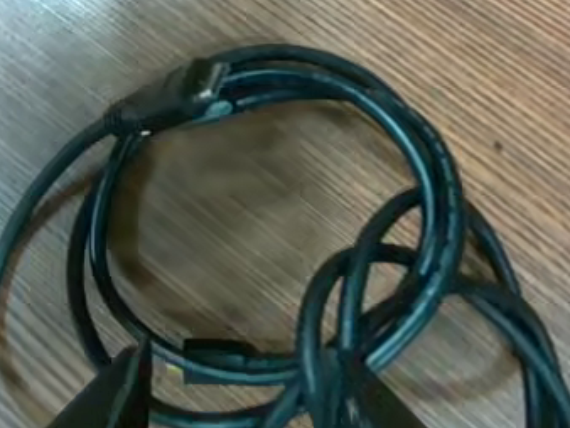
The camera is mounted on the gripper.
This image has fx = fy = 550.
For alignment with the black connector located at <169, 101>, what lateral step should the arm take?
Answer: I'd say 2.4 cm to the left.
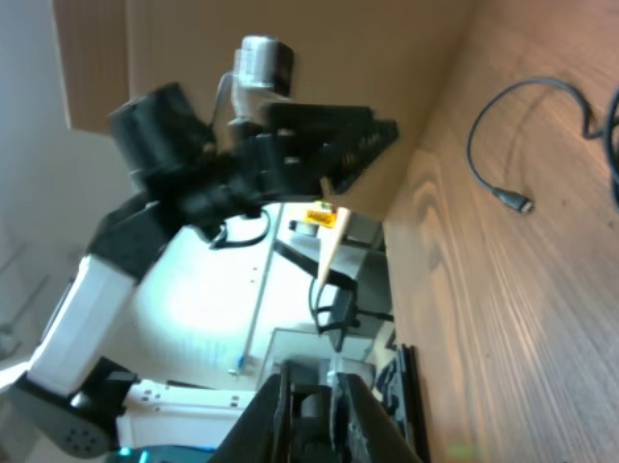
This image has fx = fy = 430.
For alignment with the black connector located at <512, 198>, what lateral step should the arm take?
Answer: I'd say 19.8 cm to the right.
